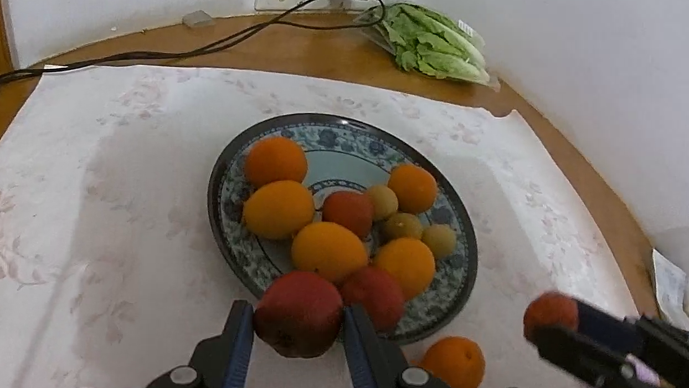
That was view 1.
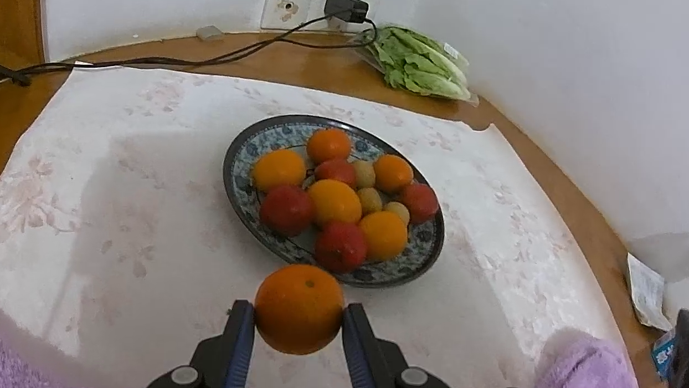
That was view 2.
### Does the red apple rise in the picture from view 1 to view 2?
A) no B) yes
B) yes

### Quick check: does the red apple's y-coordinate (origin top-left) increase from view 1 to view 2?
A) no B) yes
A) no

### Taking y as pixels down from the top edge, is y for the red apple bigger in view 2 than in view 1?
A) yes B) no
B) no

